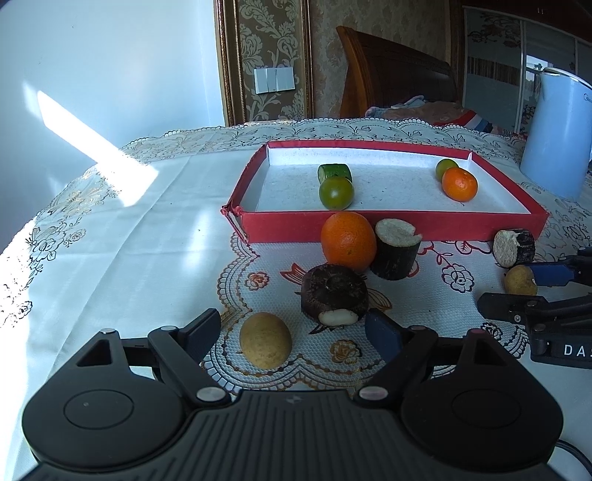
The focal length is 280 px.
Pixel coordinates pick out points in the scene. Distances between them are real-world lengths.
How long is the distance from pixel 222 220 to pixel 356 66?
1.129m

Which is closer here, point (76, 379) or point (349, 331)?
point (76, 379)

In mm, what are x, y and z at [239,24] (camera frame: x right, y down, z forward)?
(-164, -687, 646)

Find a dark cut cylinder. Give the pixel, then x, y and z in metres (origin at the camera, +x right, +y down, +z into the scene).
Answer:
(396, 244), at (0.069, -0.001, 0.175)

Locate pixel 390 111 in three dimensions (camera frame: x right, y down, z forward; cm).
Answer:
(43.7, -59.8, 107.3)

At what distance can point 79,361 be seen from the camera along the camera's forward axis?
63mm

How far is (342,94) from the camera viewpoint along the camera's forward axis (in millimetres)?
1155

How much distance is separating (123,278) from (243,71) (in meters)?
0.798

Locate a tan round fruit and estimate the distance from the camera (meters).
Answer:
(265, 340), 0.131 meters

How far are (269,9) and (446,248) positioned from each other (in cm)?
94.6

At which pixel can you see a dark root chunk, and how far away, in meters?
(335,294), 0.157 meters

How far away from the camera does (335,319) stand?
0.499ft

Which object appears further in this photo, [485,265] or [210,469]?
[485,265]

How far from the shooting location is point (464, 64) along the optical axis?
232.1 cm

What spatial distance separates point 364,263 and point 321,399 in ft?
0.420

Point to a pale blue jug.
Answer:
(555, 137)

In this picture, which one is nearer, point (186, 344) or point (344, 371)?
point (186, 344)

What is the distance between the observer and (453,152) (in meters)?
0.345

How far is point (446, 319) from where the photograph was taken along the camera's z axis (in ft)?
0.520

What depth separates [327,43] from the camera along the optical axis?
3.163 ft

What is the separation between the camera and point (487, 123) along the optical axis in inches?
62.47
